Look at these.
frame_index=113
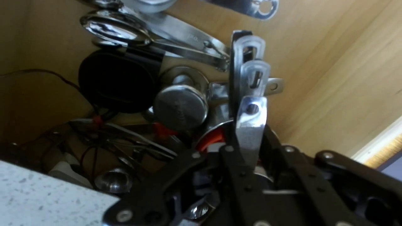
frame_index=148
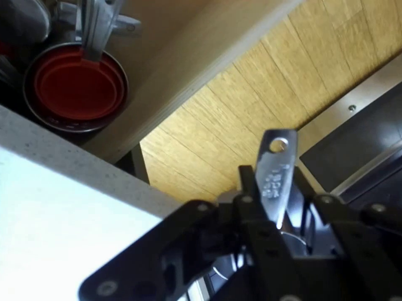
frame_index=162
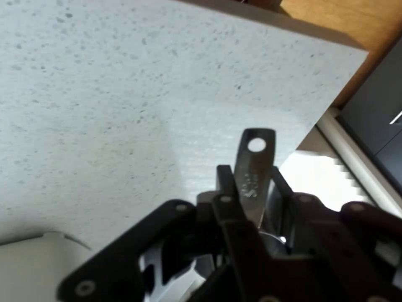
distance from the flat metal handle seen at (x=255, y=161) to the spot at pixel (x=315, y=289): 7.6 cm
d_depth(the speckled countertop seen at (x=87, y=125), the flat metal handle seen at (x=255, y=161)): 10.5 cm
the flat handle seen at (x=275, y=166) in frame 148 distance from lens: 15.2 cm
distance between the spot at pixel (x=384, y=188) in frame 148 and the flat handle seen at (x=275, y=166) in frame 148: 150.5 cm
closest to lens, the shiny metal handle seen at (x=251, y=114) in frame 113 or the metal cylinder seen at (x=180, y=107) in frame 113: the shiny metal handle
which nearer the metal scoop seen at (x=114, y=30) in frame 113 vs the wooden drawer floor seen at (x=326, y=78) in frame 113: the metal scoop
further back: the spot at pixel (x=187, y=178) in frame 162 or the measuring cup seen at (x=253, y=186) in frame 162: the spot at pixel (x=187, y=178) in frame 162
